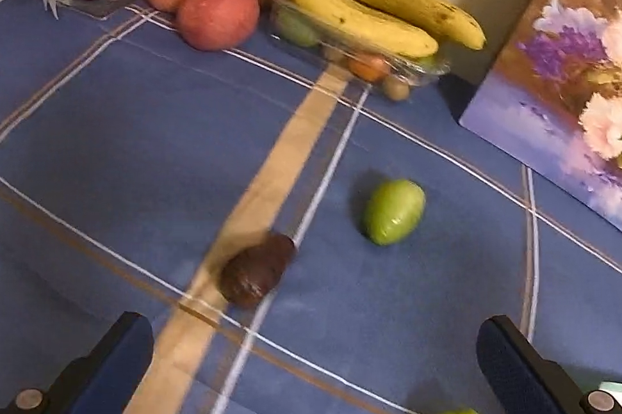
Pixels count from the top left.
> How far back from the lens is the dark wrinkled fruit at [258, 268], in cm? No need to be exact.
21 cm
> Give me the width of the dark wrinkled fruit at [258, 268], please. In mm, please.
26 mm
